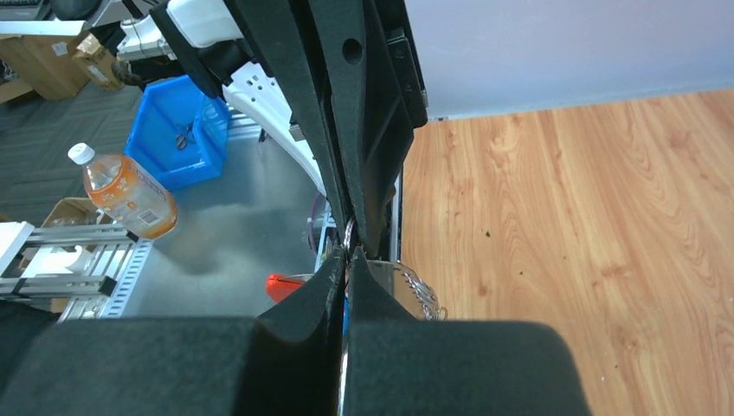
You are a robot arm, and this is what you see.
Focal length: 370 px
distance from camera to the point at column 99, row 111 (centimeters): 268.7
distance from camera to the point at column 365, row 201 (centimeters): 15.2
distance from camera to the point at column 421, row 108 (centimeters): 19.3
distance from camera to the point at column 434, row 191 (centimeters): 62.3
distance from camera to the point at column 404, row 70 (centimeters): 17.7
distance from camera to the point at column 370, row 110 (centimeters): 16.4
